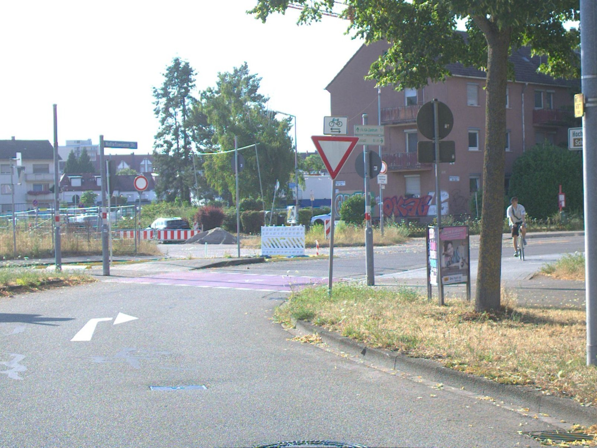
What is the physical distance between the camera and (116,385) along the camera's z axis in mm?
11577

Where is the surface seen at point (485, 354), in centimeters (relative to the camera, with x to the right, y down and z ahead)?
(183, 127, 1249)

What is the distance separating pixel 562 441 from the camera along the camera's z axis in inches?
334

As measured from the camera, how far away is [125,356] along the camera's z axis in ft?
46.0

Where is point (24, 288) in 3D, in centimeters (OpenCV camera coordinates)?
(-559, 131, 2622)

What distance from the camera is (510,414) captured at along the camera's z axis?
9596 mm

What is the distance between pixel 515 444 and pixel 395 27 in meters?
12.0

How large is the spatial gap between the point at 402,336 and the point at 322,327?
1984 millimetres

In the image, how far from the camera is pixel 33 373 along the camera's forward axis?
1250cm

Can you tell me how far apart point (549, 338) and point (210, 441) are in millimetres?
6614

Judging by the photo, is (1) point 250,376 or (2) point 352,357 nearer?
(1) point 250,376

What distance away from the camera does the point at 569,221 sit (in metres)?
66.1

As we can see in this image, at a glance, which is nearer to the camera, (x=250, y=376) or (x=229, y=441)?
(x=229, y=441)

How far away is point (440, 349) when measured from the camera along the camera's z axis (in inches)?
510

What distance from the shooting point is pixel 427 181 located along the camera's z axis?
7837 cm

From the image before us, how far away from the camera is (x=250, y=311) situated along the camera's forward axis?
67.1 feet

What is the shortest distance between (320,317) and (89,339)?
3.14 m

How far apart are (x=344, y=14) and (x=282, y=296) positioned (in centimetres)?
687

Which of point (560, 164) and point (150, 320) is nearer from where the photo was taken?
point (150, 320)

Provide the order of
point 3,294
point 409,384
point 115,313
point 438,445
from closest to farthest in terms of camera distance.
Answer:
point 438,445, point 409,384, point 115,313, point 3,294

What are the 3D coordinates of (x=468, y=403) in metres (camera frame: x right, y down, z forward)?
(1.35, 1.43, 10.20)

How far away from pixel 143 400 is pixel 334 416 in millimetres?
1850

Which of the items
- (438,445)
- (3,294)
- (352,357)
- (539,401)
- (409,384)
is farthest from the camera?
(3,294)
